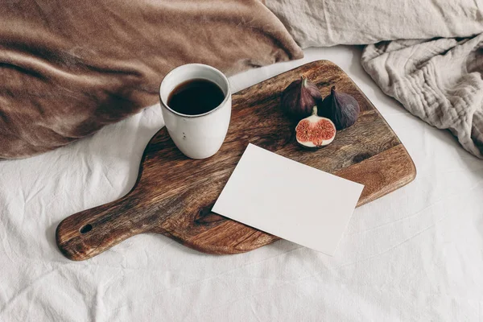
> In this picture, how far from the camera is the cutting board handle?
Roughly 0.787 meters
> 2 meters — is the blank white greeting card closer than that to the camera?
Yep
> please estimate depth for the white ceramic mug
Roughly 0.776 meters
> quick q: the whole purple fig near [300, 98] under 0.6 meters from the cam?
Nope
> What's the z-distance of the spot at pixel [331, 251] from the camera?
Roughly 0.781 meters
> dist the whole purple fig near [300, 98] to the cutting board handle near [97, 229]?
Roughly 0.286 meters
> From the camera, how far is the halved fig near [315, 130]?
Roughly 0.839 meters
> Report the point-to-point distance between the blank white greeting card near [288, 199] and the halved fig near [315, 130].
Roughly 0.093 meters
